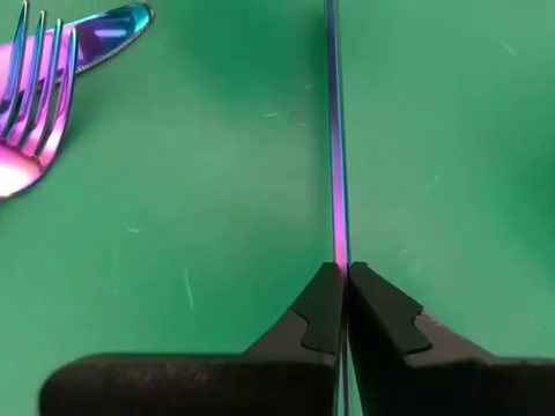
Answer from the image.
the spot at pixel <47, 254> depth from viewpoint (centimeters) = 14.1
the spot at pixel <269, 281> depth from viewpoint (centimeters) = 13.9
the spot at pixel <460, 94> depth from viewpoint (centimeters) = 14.4
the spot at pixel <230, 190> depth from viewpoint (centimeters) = 14.2
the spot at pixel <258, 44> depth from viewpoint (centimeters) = 14.6
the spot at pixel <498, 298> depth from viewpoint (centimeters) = 13.7
